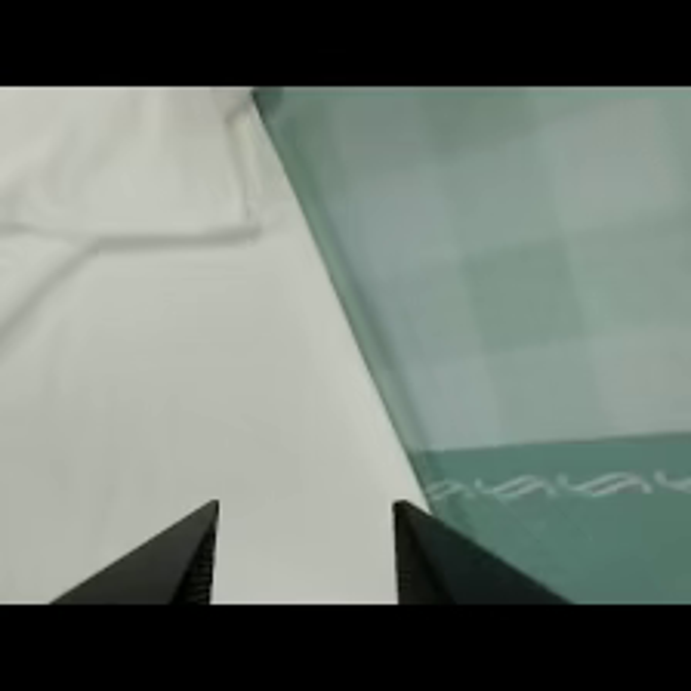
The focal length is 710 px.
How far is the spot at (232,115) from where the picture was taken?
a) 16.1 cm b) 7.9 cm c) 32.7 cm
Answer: c)
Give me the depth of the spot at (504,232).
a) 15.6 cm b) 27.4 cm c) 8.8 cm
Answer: b)
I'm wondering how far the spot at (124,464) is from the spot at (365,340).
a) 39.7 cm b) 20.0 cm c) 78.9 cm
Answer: b)
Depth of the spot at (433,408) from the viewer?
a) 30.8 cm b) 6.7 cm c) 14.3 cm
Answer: a)
